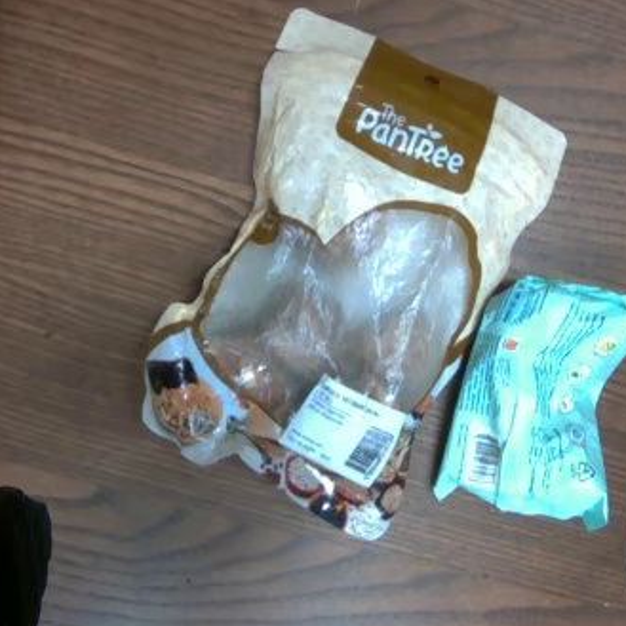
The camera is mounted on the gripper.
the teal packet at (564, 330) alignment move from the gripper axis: 4.2 inches right; 2.5 inches down
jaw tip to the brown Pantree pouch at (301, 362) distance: 7.2 inches
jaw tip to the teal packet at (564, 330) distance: 8.7 inches
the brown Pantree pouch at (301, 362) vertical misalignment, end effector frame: 2.8 inches down
